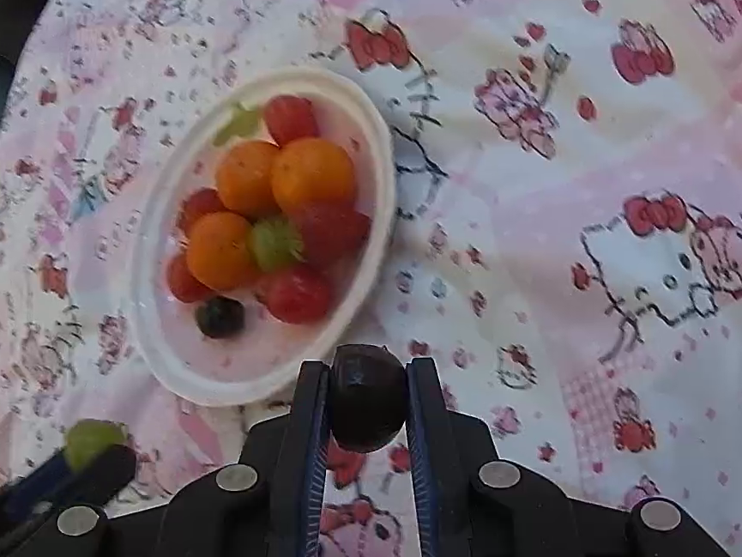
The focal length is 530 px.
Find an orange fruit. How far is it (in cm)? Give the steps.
Position in the image: (314, 174)
Edges: (270, 181), (354, 165)
Apparent span = √((354 − 270)² + (181 − 165)²) = 86 px
Physical span ≈ 4.3 cm
Depth = focal length × physical span ÷ apparent span = 530 × 4.3 ÷ 86 = 26.5 cm
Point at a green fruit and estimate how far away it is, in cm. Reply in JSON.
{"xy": [93, 438], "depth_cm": 19.9}
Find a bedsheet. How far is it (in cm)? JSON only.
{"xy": [732, 101], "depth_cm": 16.5}
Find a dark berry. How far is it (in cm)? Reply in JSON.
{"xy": [220, 317], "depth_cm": 28.1}
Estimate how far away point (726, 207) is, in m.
0.153
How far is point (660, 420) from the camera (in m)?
0.144
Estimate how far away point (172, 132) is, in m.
0.364
